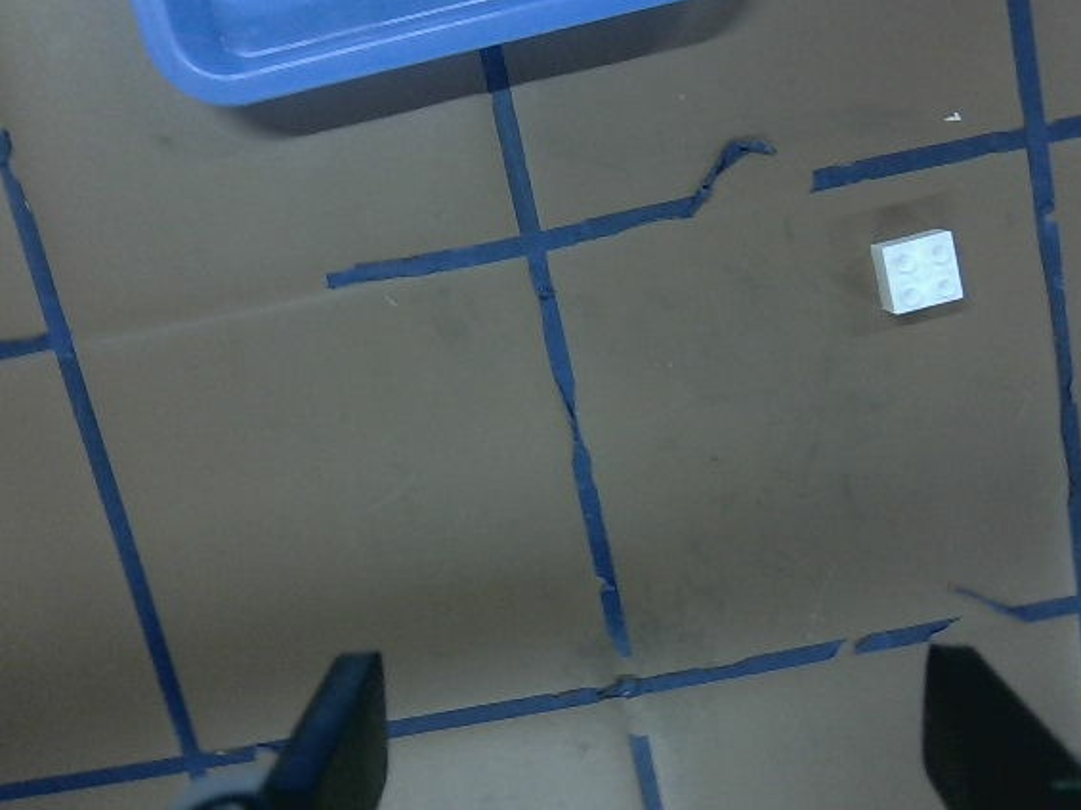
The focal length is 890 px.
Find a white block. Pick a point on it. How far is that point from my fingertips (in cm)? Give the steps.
Where the fingertips would meet: pixel (649, 671), depth ≈ 16.0 cm
White block: pixel (917, 266), depth ≈ 40.5 cm
Ahead = object depth - fingertip depth = 40.5 - 16.0 = 24.5 cm
Right of the fingertips ≈ 14.0 cm
Down from the fingertips ≈ -9.6 cm
Distance = √(ahead² + right² + down²) = √(24.5² + 14.0² + (-9.6)²) = 29.8 cm
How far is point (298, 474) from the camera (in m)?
0.448
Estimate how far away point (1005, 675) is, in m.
0.461
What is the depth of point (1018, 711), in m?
0.122
